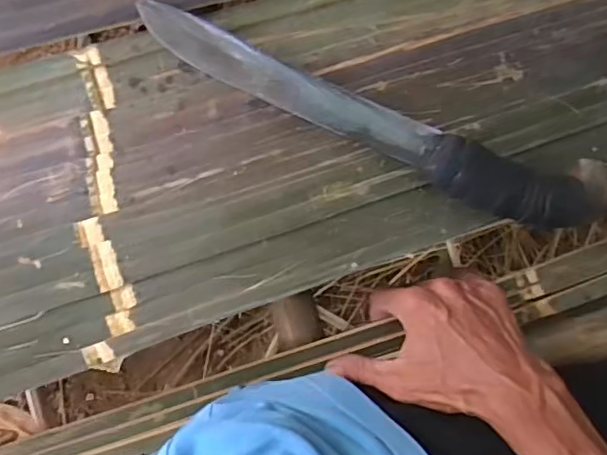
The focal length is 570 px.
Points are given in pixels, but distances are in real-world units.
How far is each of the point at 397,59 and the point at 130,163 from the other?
0.221 metres

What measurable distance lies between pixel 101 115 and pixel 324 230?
182 millimetres

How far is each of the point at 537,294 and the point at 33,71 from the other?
430 mm

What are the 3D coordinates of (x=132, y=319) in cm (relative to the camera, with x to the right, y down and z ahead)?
(-11.8, 6.3, 39.2)

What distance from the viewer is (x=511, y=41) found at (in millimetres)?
461

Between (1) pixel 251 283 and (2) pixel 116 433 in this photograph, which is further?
(2) pixel 116 433

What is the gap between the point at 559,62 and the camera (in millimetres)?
463

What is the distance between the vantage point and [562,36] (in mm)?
468

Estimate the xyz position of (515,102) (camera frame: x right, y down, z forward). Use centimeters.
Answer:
(16.4, -9.8, 44.8)

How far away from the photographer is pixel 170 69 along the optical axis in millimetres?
417

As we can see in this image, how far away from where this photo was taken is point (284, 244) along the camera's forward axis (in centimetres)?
40.9

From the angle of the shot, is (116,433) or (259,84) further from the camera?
(116,433)

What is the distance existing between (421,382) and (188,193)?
212 mm

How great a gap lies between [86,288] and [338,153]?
0.202 m

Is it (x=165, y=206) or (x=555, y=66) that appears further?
(x=555, y=66)

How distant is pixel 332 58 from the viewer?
43.8 centimetres

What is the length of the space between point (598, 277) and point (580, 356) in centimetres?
7.0

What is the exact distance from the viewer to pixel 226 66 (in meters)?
0.404

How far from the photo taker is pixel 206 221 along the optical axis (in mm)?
401

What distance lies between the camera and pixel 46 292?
0.377 metres

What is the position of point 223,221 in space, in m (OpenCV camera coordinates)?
(-0.057, -0.004, 0.403)
